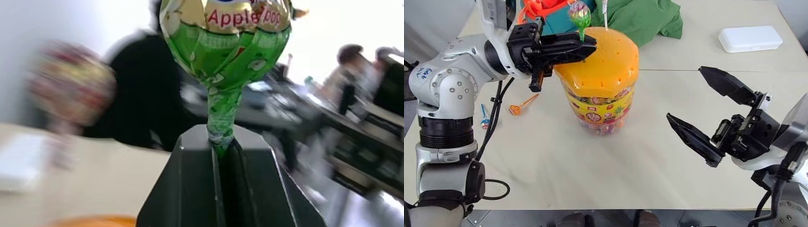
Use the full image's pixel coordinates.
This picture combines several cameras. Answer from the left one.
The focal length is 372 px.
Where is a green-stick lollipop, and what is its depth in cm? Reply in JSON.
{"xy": [228, 19], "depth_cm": 7.4}
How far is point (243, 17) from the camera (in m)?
0.074
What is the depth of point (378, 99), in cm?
27.9
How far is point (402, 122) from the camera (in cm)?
27.8
